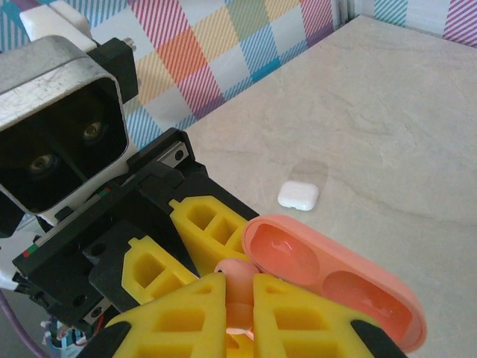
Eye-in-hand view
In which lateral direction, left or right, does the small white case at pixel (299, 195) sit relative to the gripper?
right
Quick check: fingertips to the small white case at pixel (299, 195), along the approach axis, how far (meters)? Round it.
roughly 0.32 m
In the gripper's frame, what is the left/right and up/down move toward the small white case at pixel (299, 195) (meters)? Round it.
right: 0.09 m, then down: 0.14 m
